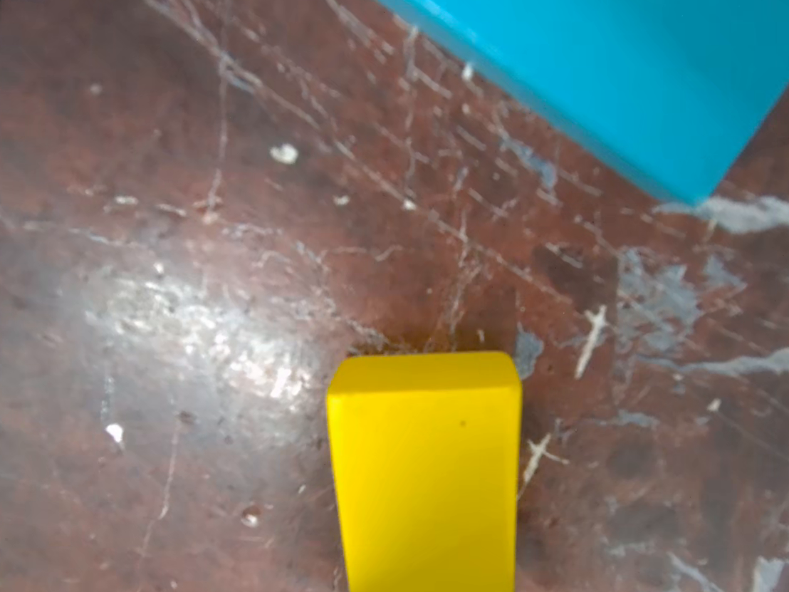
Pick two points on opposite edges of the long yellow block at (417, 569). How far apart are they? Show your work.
Physical size ≈ 2.8 cm
Edges: (347, 569), (513, 569)
Size in pixels = 513 - 347 = 166 px
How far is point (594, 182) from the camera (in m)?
0.08
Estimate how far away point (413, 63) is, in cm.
7.0
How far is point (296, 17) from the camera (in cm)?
6.7
